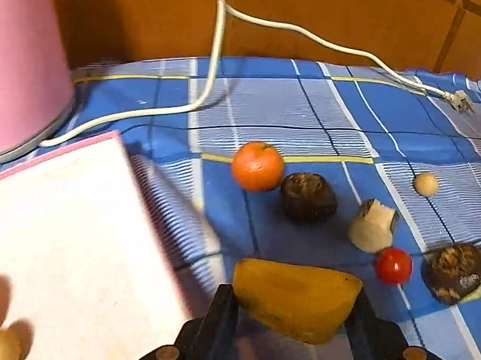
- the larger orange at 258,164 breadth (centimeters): 3.9
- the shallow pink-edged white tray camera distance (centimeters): 18.4
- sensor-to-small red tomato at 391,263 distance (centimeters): 20.7
